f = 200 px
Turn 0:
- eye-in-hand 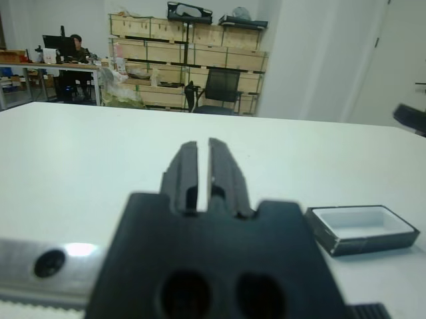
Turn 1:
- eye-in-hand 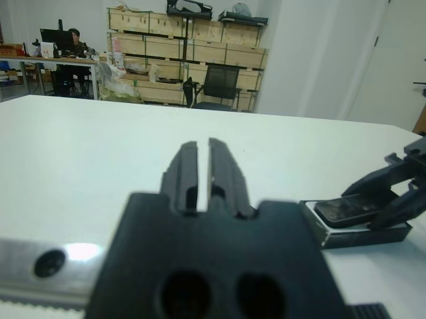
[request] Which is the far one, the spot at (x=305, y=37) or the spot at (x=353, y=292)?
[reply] the spot at (x=305, y=37)
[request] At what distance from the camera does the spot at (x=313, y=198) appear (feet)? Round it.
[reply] 1 ft
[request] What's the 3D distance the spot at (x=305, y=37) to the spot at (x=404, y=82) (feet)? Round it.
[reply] 4 ft
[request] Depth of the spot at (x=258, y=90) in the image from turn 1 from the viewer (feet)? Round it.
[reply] 10 ft
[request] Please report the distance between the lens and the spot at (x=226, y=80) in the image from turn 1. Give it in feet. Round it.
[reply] 9 ft
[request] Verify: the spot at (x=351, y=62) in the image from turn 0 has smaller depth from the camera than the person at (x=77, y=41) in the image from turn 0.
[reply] yep
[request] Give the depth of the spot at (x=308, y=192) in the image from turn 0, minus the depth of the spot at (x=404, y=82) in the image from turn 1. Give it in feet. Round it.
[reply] -6 ft
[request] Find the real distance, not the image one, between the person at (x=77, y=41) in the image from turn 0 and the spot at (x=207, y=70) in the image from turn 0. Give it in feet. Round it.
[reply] 8 ft
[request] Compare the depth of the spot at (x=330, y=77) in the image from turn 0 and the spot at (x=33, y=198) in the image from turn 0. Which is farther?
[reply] the spot at (x=330, y=77) in the image from turn 0
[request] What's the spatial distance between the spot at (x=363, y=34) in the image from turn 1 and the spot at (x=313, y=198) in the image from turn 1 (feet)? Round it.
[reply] 11 ft
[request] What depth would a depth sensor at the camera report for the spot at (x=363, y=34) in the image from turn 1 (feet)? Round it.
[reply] 8 ft
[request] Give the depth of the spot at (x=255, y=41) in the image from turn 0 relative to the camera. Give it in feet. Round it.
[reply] 10 ft
